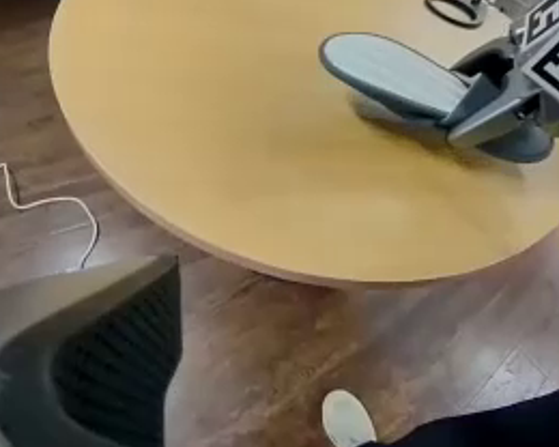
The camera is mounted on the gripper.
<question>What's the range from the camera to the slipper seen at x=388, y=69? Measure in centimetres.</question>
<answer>~30.2 centimetres</answer>
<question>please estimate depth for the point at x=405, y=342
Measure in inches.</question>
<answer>~39.8 inches</answer>
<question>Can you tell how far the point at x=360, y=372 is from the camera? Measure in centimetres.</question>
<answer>~96.3 centimetres</answer>
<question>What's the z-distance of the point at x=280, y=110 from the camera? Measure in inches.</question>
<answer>~14.0 inches</answer>
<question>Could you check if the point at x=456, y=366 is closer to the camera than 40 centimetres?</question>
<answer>nope</answer>
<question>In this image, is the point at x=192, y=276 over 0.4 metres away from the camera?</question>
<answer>yep</answer>
